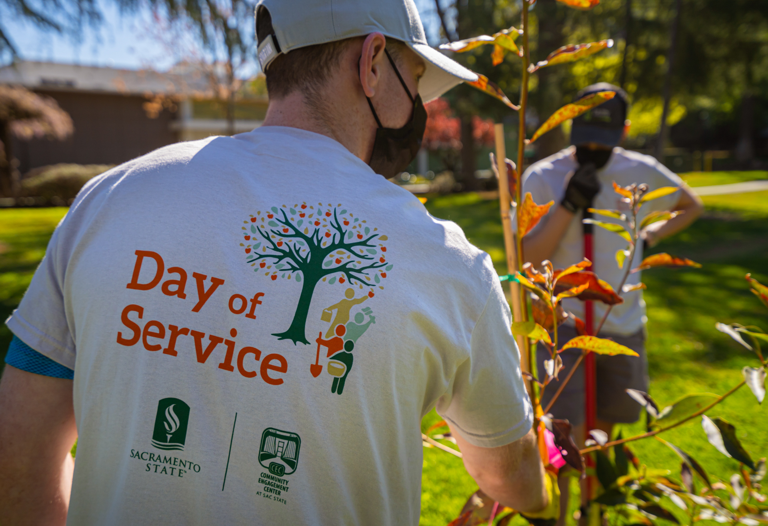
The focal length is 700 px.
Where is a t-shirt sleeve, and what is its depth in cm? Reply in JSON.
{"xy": [489, 383], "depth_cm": 80.9}
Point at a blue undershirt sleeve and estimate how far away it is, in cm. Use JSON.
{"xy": [35, 361], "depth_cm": 83.4}
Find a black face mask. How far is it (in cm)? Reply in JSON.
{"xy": [398, 138], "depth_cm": 101.1}
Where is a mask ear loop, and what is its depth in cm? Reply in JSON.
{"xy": [399, 77], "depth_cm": 96.4}
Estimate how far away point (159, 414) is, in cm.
74.0
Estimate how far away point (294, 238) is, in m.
0.766
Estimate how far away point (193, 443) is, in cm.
73.4
